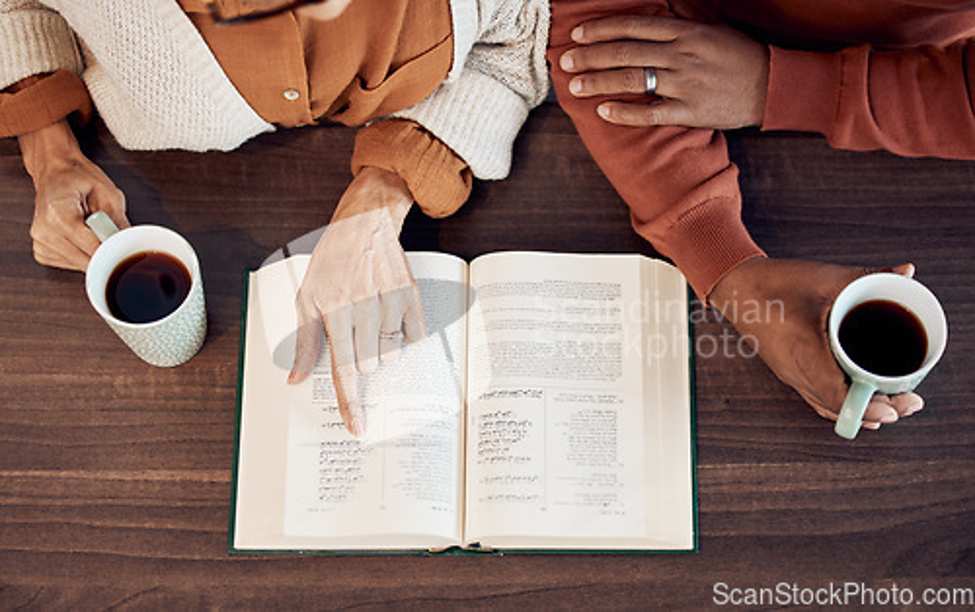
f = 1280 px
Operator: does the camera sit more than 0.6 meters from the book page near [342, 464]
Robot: Yes.
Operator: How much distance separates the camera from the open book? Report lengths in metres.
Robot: Roughly 0.917 meters.
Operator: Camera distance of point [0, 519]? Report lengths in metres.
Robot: Roughly 0.905 meters.
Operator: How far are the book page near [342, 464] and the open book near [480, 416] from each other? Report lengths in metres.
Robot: Roughly 0.104 meters.
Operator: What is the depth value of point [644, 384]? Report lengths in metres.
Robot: Roughly 0.932 meters.
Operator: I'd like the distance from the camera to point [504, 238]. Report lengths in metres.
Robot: Roughly 0.976 meters.
